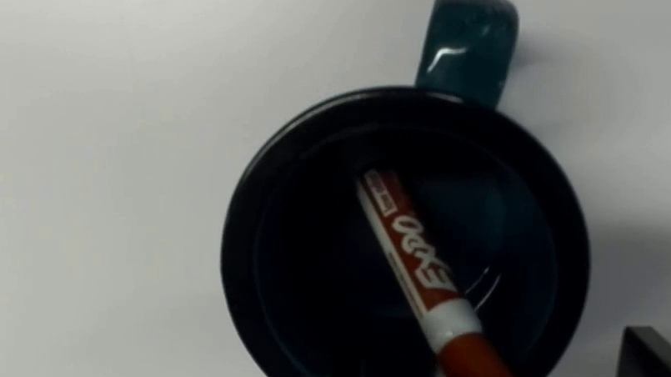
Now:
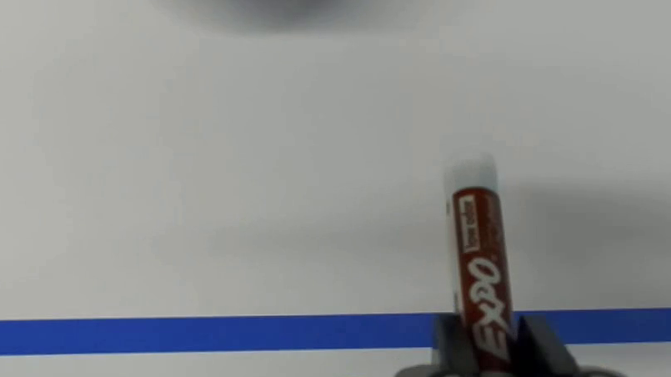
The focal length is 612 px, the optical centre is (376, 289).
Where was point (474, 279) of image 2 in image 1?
moved
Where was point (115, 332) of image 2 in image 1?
out of view
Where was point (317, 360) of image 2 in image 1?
out of view
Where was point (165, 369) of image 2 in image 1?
out of view
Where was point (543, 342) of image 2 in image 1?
on the gripper
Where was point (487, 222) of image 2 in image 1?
moved
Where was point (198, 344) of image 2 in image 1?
out of view
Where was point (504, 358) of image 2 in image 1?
on the gripper
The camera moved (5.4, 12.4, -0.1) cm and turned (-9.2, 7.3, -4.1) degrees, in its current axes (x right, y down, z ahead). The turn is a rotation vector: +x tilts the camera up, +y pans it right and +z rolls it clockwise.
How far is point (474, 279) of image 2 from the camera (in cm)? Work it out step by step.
Same point in image 1: it moved, so can't triangulate
Depth by eye ≈ 17.5 cm
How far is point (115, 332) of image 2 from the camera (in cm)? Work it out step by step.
Same point in image 1: out of view, so can't triangulate
Depth by eye ≈ 35.8 cm
